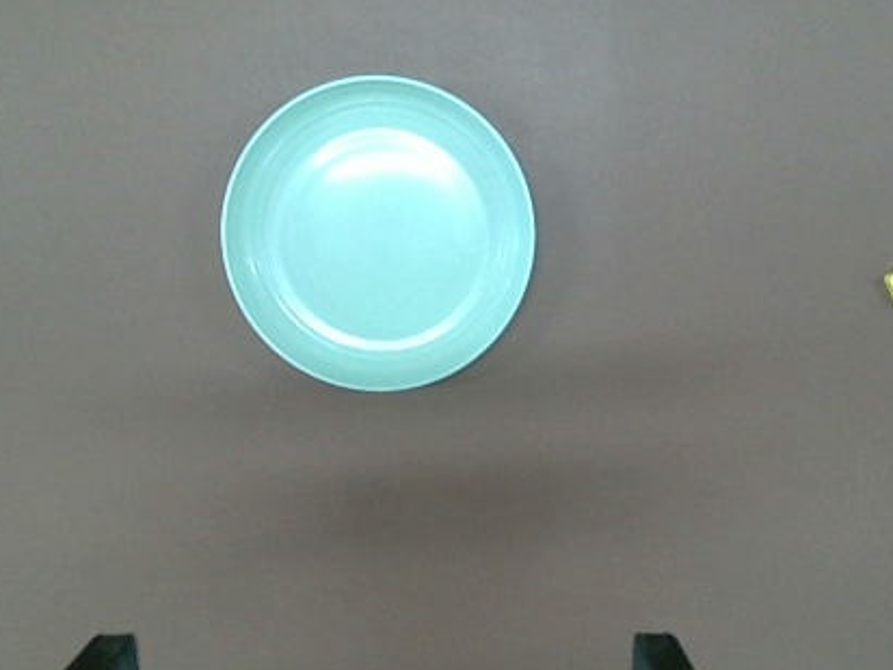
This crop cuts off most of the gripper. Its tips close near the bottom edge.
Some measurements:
The green plate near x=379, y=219, left or right of the fingertips, and how much? Use m.

left: 0.030 m

Please report the up or down distance, in the wrist camera image, between the gripper's pointing line and the green plate. Use m.

up: 0.104 m

how far do I still have to push forward to be even with the green plate
Use m.

0.389 m

